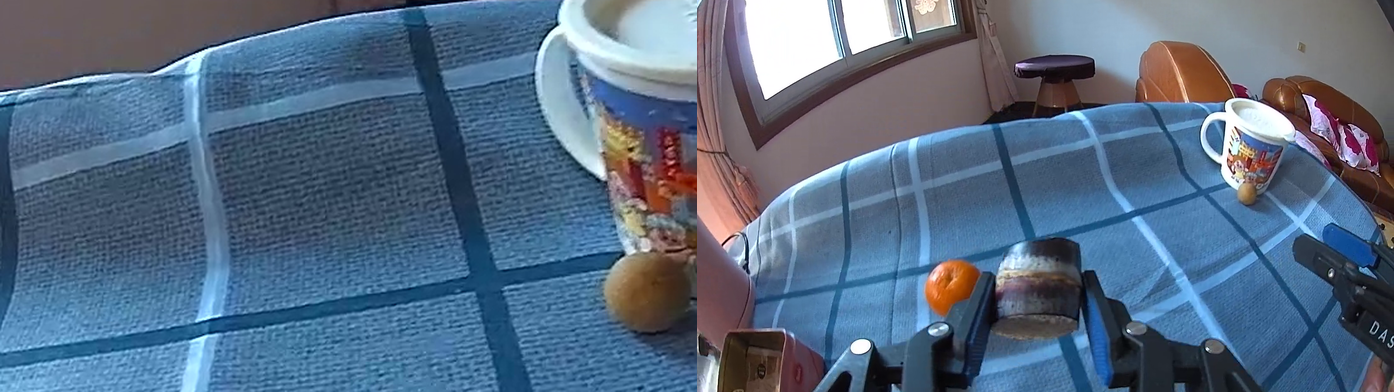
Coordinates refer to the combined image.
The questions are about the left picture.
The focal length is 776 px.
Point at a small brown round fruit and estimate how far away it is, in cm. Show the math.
Location: (644, 292)
Endpoints: (647, 251), (647, 334)
Apparent size = 334 - 251 = 83 px
Actual size ≈ 2.7 cm
Depth = focal length · actual size / apparent size = 776 · 2.7 / 83 = 25.2 cm
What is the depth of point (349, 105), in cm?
32.2
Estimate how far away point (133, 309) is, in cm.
29.6
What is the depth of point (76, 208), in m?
0.327
